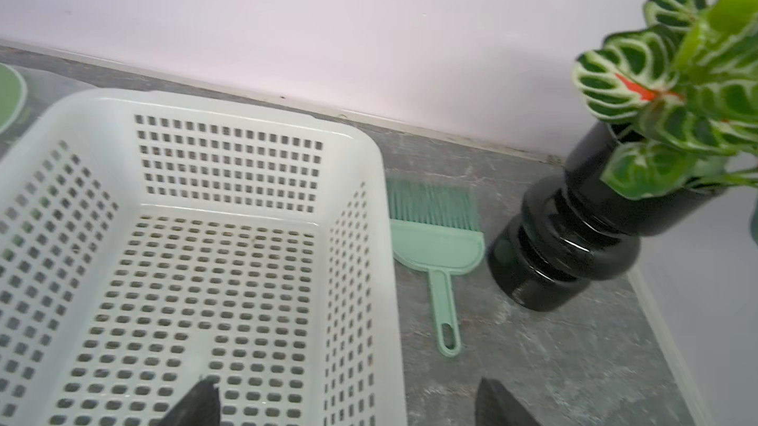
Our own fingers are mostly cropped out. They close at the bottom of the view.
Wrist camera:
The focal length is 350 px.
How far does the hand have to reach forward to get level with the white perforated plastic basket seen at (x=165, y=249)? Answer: 8.4 inches.
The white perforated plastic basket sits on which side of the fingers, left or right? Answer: Left.
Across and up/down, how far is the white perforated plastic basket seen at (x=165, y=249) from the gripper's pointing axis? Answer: 6.7 inches to the left and 3.8 inches down.
